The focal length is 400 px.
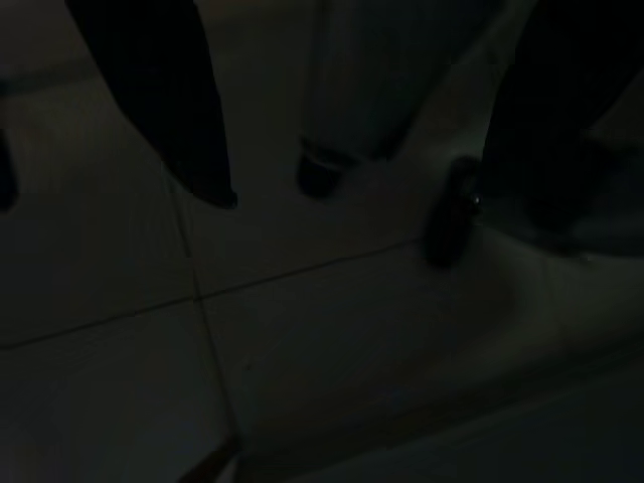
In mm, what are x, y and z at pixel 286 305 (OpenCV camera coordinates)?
(-57, 92, 645)

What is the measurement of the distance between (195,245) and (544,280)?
58.8cm

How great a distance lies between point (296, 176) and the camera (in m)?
0.645

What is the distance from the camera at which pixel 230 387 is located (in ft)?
2.101

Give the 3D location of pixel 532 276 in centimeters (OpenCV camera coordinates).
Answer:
(36.0, 4.8, 67.8)

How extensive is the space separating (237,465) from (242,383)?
122 mm

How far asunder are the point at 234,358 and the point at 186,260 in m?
0.176

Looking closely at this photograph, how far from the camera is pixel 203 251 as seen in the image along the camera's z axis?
2.100 ft

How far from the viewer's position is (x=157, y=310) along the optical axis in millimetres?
637

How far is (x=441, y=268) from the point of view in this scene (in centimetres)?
65.8

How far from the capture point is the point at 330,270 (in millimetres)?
648

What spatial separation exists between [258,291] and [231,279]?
46mm

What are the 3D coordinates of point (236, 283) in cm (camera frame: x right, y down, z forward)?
(-13.5, 5.6, 64.2)

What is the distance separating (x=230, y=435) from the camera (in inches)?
25.19

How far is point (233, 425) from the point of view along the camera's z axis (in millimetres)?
640

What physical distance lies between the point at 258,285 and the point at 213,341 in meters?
0.114

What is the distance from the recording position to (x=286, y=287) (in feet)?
2.116
